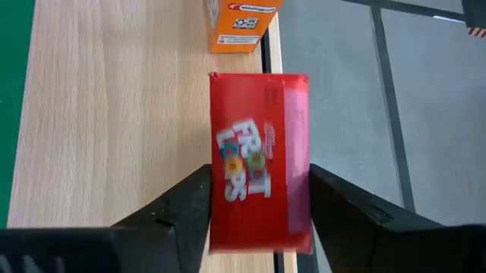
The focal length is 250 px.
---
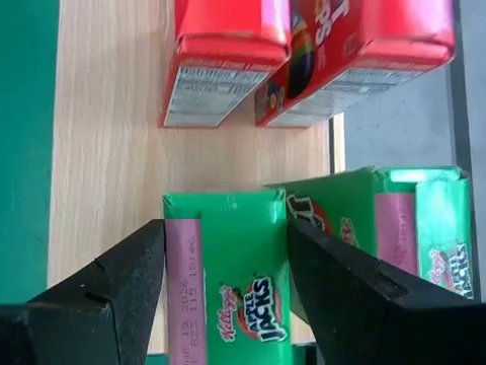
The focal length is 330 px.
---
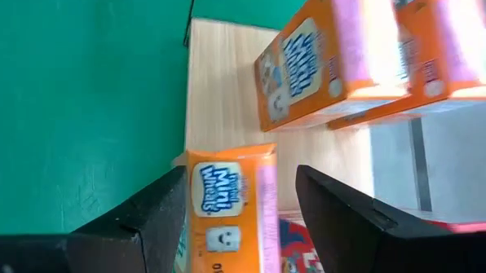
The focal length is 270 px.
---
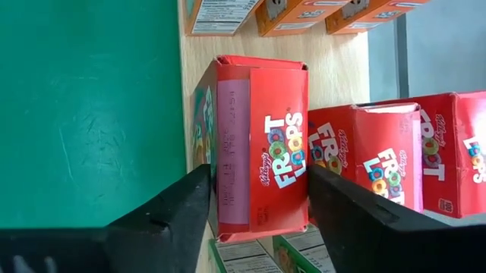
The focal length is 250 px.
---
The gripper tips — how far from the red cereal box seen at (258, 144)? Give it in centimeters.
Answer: 2.2 centimetres
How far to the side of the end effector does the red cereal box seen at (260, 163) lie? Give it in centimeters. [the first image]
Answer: Left 0.4 centimetres
